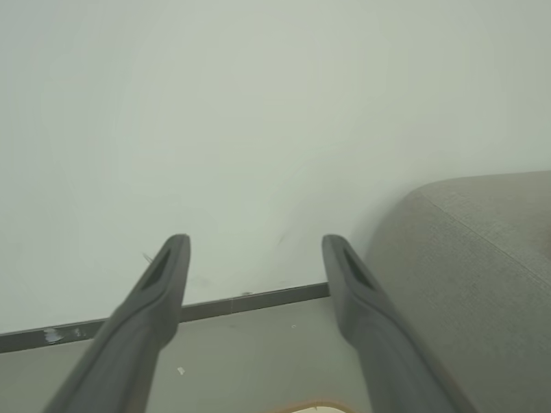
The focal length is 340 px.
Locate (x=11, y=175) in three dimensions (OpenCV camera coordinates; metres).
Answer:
(-0.358, -0.042, 0.432)

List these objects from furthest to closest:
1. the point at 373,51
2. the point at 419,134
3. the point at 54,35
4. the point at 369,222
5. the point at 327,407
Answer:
the point at 369,222
the point at 419,134
the point at 373,51
the point at 327,407
the point at 54,35

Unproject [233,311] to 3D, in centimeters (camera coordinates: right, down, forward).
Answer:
(-8.8, 22.1, 70.6)

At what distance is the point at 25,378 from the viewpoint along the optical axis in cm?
53.0

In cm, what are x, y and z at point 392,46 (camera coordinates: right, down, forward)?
(17.5, -23.9, 49.7)

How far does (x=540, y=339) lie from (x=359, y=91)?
0.40m

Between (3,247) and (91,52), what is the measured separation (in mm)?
330

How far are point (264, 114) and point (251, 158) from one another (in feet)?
0.24

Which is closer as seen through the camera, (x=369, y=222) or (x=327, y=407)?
(x=327, y=407)

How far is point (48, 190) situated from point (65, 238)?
3.47 inches

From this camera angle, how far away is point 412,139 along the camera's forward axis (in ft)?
2.00

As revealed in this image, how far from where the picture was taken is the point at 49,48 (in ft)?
1.21

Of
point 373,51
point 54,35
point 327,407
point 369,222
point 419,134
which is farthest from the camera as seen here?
point 369,222

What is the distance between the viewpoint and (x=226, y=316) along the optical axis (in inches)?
27.43

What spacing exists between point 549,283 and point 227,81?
482 millimetres

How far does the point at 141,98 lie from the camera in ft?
1.41

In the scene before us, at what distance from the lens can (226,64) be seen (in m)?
0.44

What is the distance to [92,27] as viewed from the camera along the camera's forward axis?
0.37 metres

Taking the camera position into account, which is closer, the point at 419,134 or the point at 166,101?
the point at 166,101

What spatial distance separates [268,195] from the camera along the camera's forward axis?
1.916ft

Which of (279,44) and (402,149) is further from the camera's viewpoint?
(402,149)

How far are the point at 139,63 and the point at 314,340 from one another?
0.58m

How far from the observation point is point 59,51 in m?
0.37
